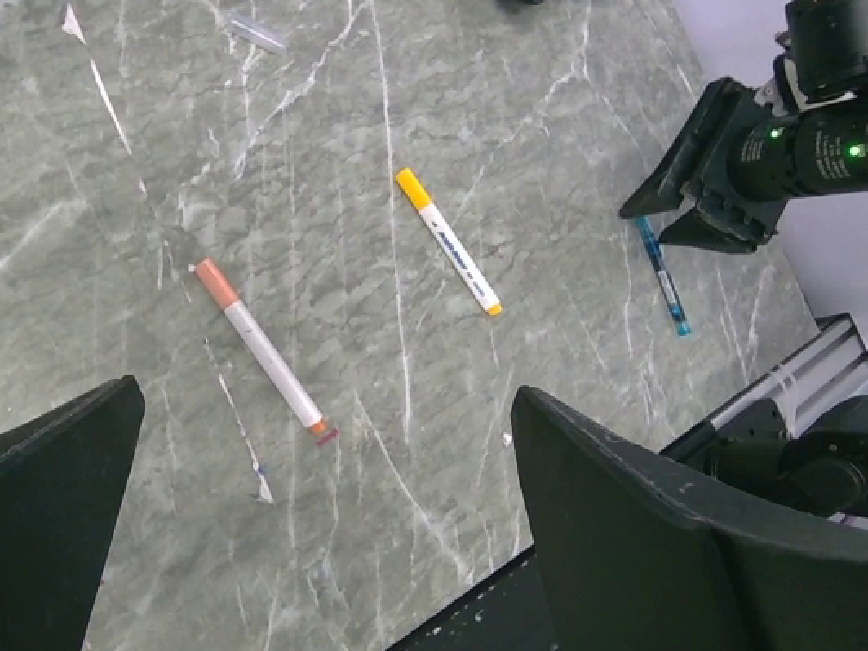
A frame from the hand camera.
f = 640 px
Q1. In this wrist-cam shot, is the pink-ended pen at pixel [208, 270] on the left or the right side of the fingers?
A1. Looks like left.

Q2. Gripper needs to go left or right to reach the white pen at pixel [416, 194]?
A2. I'm going with right.

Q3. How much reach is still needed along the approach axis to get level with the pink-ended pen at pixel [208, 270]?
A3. Around 17.9 centimetres forward.

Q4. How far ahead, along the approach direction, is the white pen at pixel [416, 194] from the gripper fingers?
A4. About 27.5 centimetres, forward only.

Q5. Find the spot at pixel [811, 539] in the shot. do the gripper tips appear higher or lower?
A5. In the shot, the gripper tips appear higher than the spot at pixel [811, 539].

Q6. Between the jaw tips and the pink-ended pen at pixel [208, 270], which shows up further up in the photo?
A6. The pink-ended pen at pixel [208, 270] is further up in the photo.

